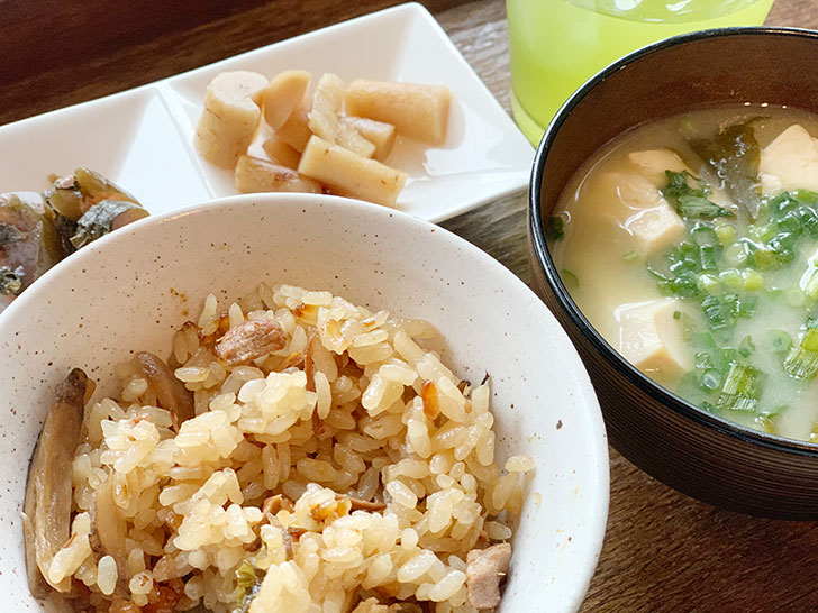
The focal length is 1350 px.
What's your best estimate of how long the sliced mushroom in rice at (54,483) is in mm? Roughly is fine. Answer: 44 mm
Quick check: width of the tofu cube at (654,338) in mm? Roughly is fine. Answer: 15 mm
